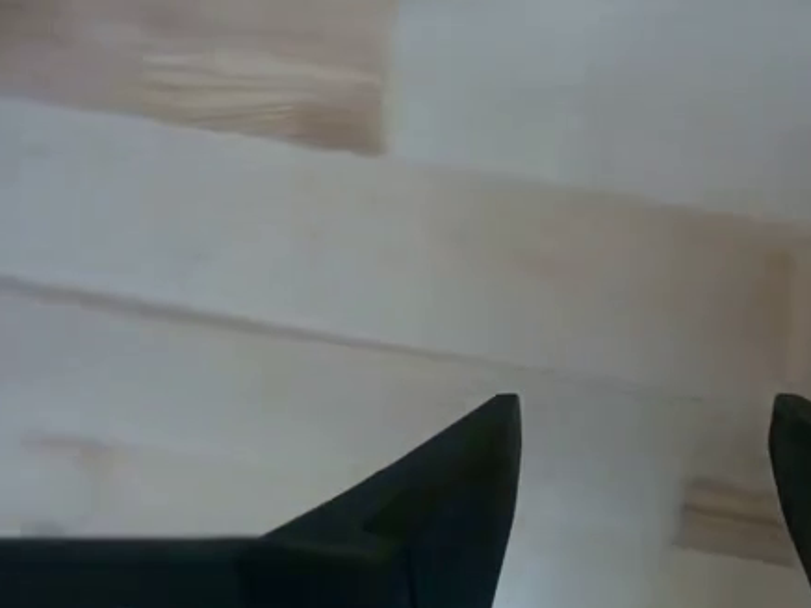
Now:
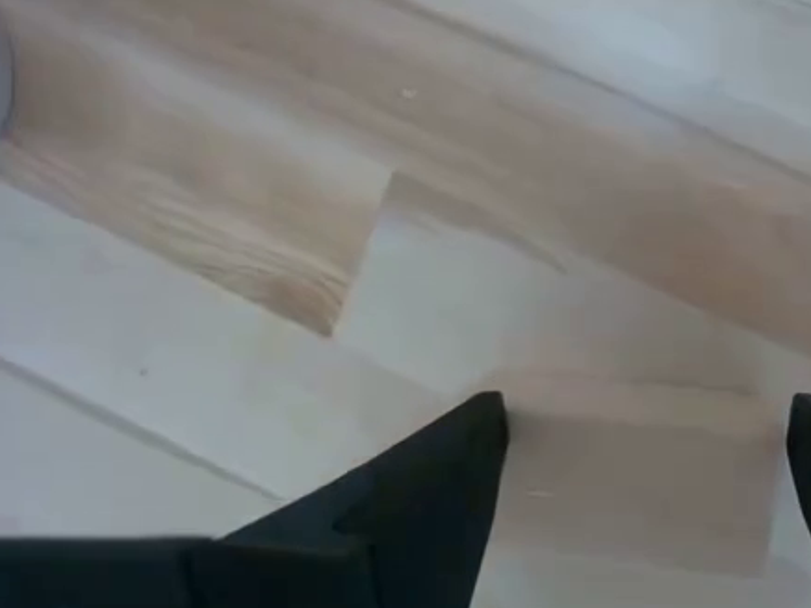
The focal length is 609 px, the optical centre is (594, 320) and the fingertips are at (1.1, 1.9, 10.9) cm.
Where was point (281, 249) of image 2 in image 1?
[296, 71]
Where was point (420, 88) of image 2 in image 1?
out of view
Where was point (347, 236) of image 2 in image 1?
[366, 34]
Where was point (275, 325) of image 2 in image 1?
[312, 157]
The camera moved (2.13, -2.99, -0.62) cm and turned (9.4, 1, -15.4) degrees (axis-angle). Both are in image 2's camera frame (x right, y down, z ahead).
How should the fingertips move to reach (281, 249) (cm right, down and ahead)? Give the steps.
In image 1: (296, 71)
Lens distortion: small
Without the rotation = (296, 71) rotated by (-9.4, -1, 15.4) degrees = (361, 112)
Disparity in y = 112 - 249 = -137 px
Pixels from centre = 112 - 320 = -208 px
Depth = (focal length · move down - pixels from centre · move ahead) / disparity = (609 · (-2.99) - (-208) · (-0.62)) / (-137) = (-1820.91 - 128.96) / (-137) = -1949.87 / (-137) = 14.2 cm
Right of the camera = (x - centre x) · depth / focal length = (281 - 594) · 14.2 / 609 = -7.3 cm
Down from the camera = (y - centre y) · depth / focal length = (249 - 320) · 14.2 / 609 = -1.7 cm
From the fingertips = (right, down, depth) - fingertips = (-7.3, -1.7, 14.2) - (1.1, 1.9, 10.9) = (-8.4, -3.6, 3.3) cm
Is that point where the fingertips would close? no
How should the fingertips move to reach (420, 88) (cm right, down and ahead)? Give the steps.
In image 1: out of view, so can't triangulate
Depth ≈ 13.2 cm
Right of the camera = (x - centre x) · depth / focal length = (420 - 594) · 13.2 / 609 = -3.8 cm
Down from the camera = (y - centre y) · depth / focal length = (88 - 320) · 13.2 / 609 = -5.0 cm
From the fingertips = (right, down, depth) - fingertips = (-3.8, -5.0, 13.2) - (1.1, 1.9, 10.9) = (-4.9, -6.9, 2.3) cm
Is that point where the fingertips would close? no
